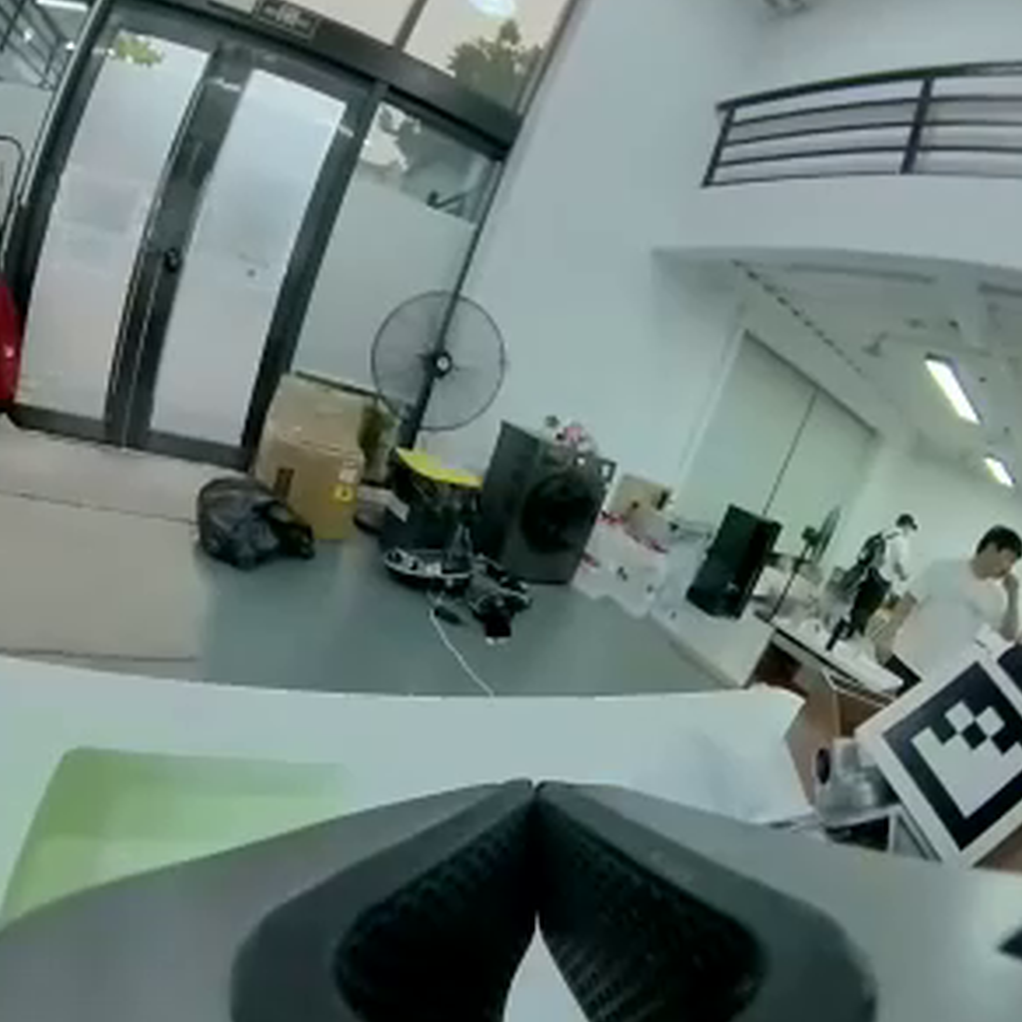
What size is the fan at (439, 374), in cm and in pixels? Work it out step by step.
Real size ≈ 78.6 cm
Edge pixels: (439, 292), (439, 428)
Apparent size = 428 − 292 = 136 px
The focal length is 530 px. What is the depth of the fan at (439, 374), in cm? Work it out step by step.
Depth = focal length × real size / apparent size = 530 × 78.6 / 136 = 306.3 cm
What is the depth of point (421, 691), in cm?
179.9
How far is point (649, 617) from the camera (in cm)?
348.4
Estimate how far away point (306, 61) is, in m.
2.27
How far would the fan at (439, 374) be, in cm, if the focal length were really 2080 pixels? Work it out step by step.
Depth = focal length × real size / apparent size = 2080 × 78.6 / 136 = 1202.1 cm
